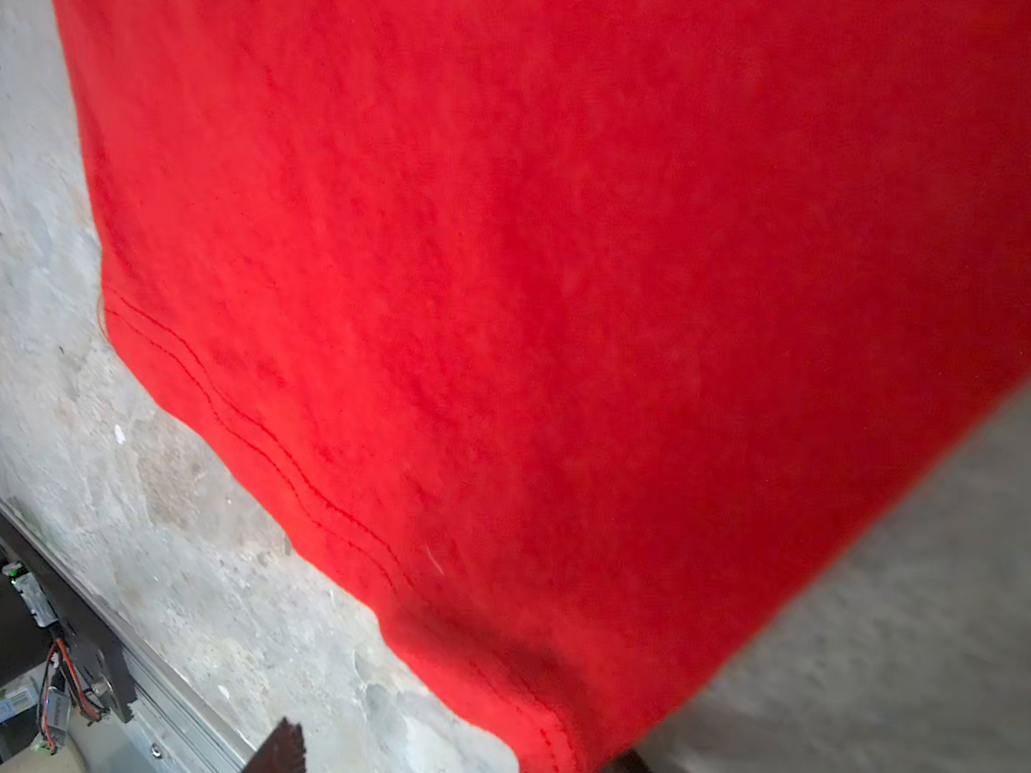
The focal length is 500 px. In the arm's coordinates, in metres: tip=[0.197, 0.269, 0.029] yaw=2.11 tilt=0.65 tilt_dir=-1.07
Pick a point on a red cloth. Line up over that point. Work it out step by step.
Red cloth: at (575, 282)
Where the gripper would land: (492, 679)
Gap right in the image ≈ 0.010 m
Gap up in the image ≈ 0.078 m
Image right, in the arm's axes = (cos(yaw), sin(yaw)) = (cos(2.11), sin(2.11)) = (-0.513, 0.858)
Image up, in the arm's axes = (-sin(yaw), cos(yaw)) = (-0.858, -0.513)
Move = gap right · image right + gap up · image up = 0.010 · (-0.513, 0.858) + 0.078 · (-0.858, -0.513) = (-0.072, -0.031) m
Target = tip + move = (0.197, 0.269) + (-0.072, -0.031) = (0.125, 0.238) m
Length of the move = √((-0.072)² + (-0.031)²) = 0.078 m
Lined up before the move (within 0.02 m)? 0.078 ≥ 0.02, so no
